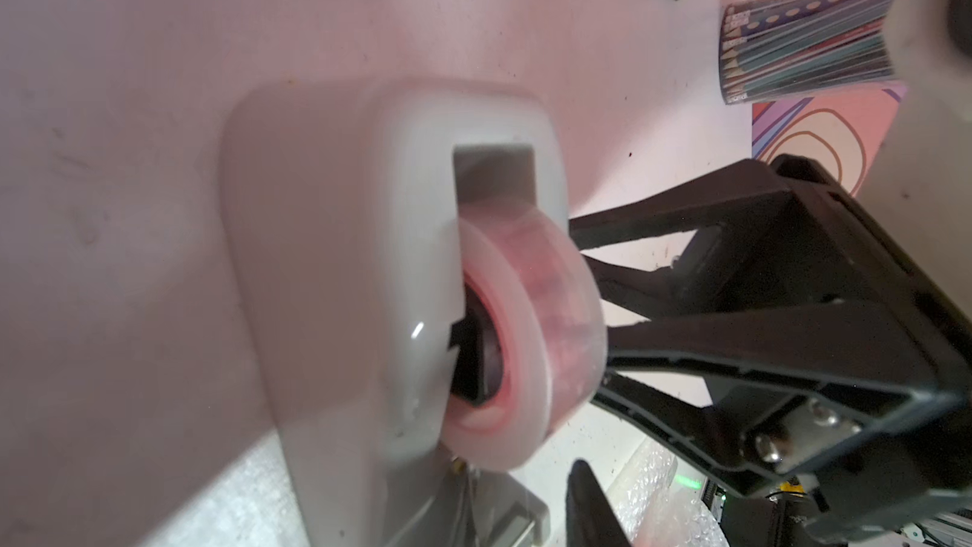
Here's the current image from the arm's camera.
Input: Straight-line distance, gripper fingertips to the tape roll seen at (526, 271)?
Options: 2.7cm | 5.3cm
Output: 5.3cm
